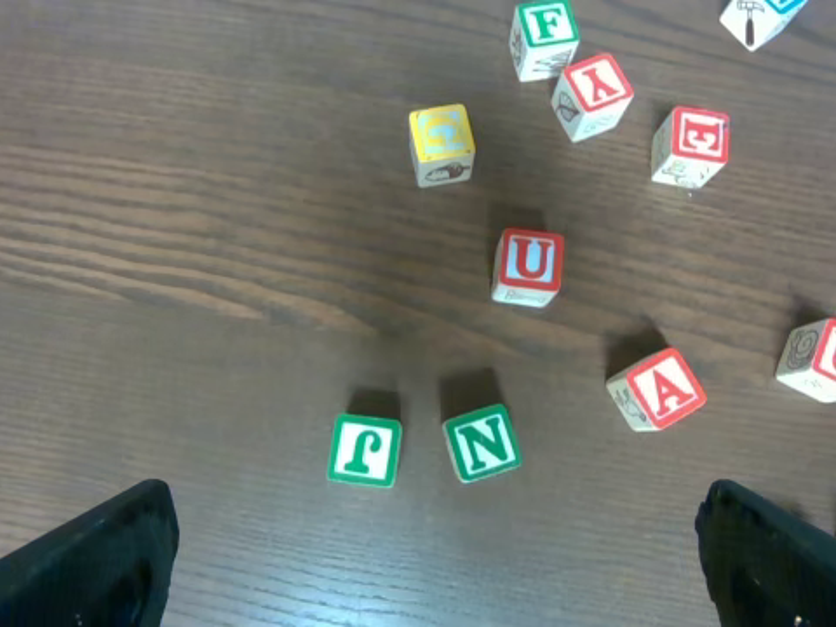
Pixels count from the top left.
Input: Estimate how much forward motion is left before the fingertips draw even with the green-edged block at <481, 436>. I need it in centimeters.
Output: Around 13.6 cm to go.
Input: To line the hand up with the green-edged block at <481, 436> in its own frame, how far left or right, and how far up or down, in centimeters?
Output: It's 2.3 cm to the right and 9.0 cm down in the gripper's frame.
